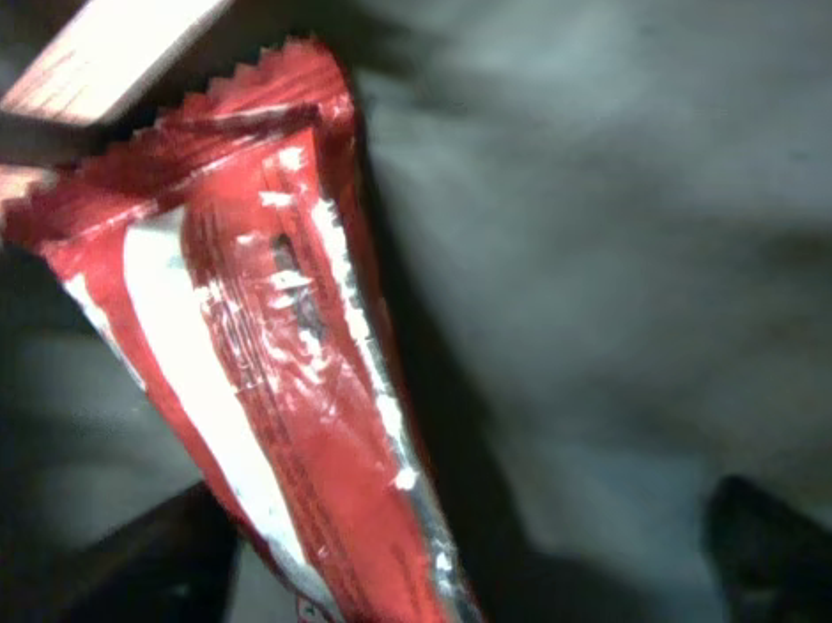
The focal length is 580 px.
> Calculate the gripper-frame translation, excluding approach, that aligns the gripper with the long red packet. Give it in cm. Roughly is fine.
3 centimeters left and 5 centimeters up
